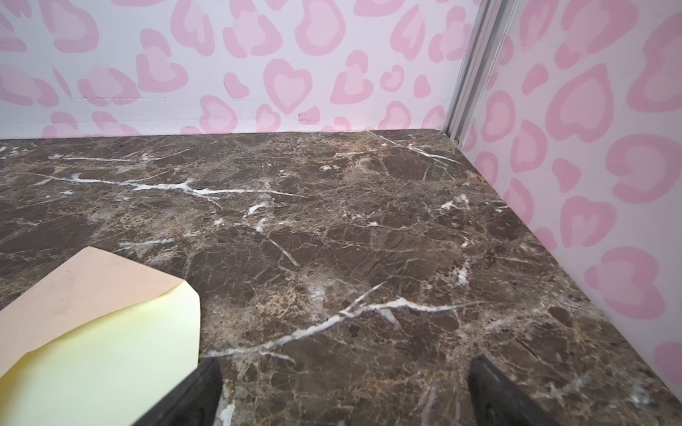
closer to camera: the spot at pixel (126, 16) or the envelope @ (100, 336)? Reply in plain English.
Between the spot at pixel (126, 16) and the envelope @ (100, 336), the lens is nearest to the envelope @ (100, 336).
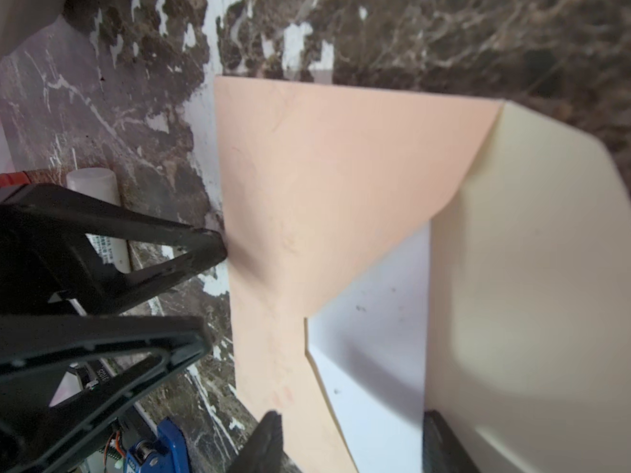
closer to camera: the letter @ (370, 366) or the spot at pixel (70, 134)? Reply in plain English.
Between the letter @ (370, 366) and the spot at pixel (70, 134), the lens is nearest to the letter @ (370, 366).
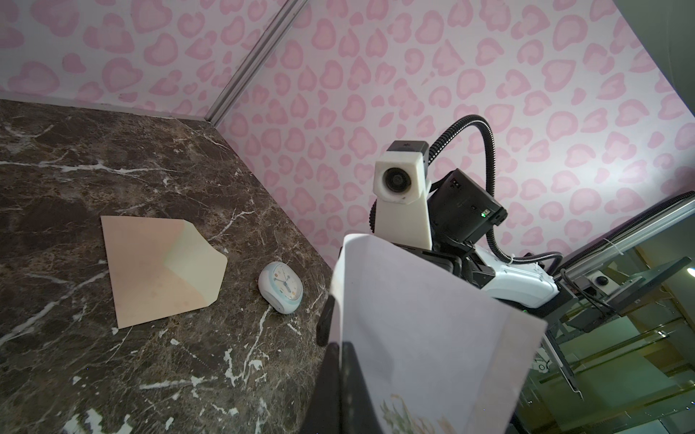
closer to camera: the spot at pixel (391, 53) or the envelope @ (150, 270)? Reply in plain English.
Between the spot at pixel (391, 53) and the envelope @ (150, 270), the lens is nearest to the envelope @ (150, 270).
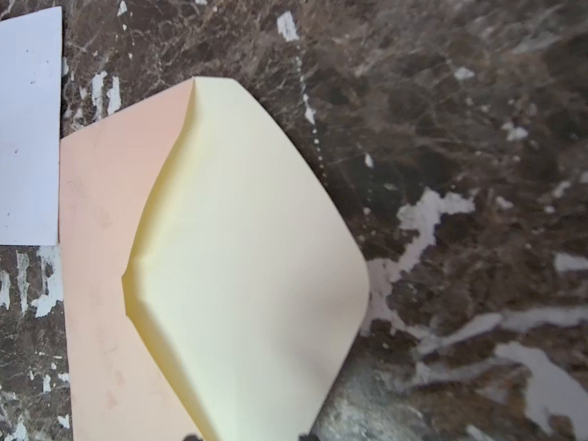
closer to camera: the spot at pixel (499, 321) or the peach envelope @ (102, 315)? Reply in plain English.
Between the spot at pixel (499, 321) and the peach envelope @ (102, 315), the lens is nearest to the spot at pixel (499, 321).
